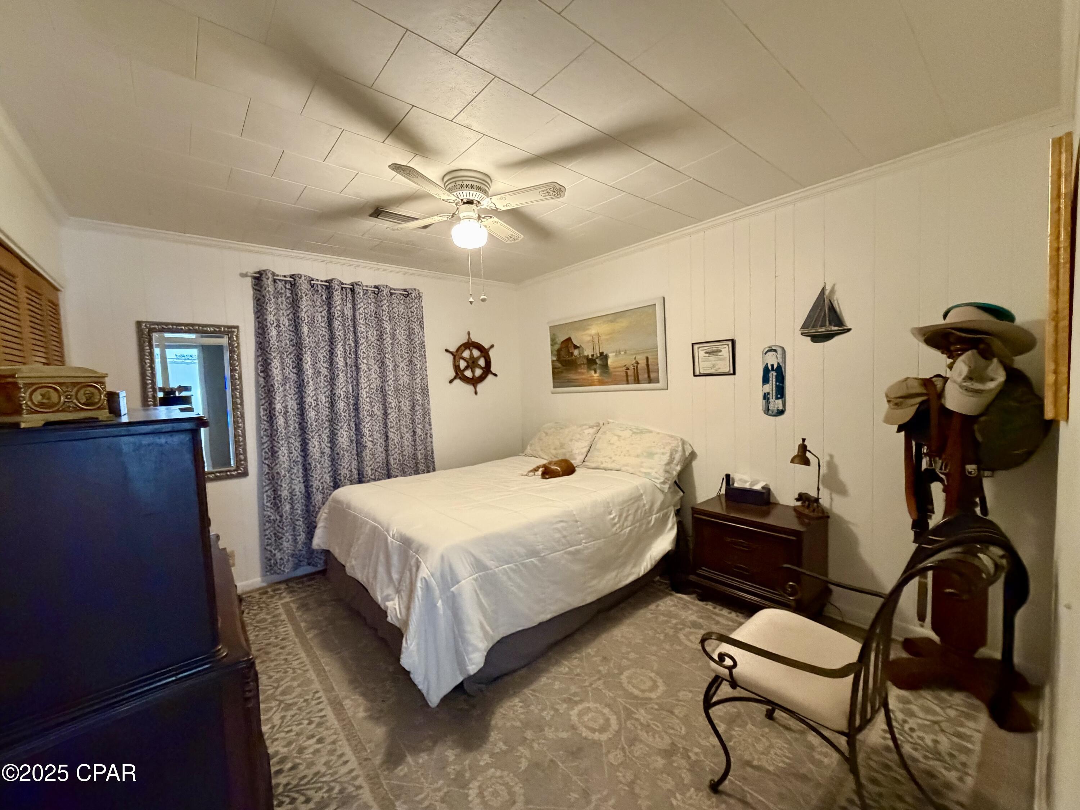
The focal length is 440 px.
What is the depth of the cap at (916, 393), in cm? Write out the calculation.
Opposite edges: (883, 422), (939, 375)
Physical size ≈ 31.5 cm
Apparent size = sqrt((939 - 883)^2 + (422 - 375)^2) = 73 px
Depth = focal length * physical size / apparent size = 440 * 31.5 / 73 = 189.9 cm
